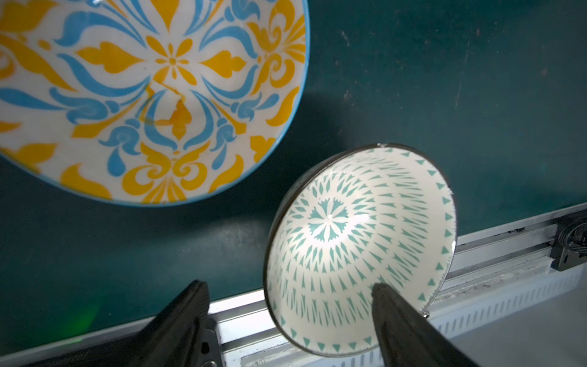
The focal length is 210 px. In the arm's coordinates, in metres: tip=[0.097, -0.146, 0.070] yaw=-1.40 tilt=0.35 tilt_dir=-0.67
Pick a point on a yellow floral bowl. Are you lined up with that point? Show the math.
Yellow floral bowl: at (151, 93)
Going straight down, the gripper lands at: (282, 269)
Gap right in the picture: about -0.061 m
Gap up in the picture: about 0.087 m
Picture right, in the arm's axes = (cos(yaw), sin(yaw)) = (cos(-1.40), sin(-1.40)) = (0.170, -0.985)
Picture up, in the arm's axes = (-sin(yaw), cos(yaw)) = (0.985, 0.170)
Move = gap right * picture right + gap up * picture up = -0.061 * (0.170, -0.985) + 0.087 * (0.985, 0.170) = (0.075, 0.075) m
Goal = tip + move = (0.097, -0.146) + (0.075, 0.075) = (0.172, -0.071) m
Length of the move = sqrt(0.075^2 + 0.075^2) = 0.106 m
Lined up (within 0.02 m)? 0.106 >= 0.02, so no
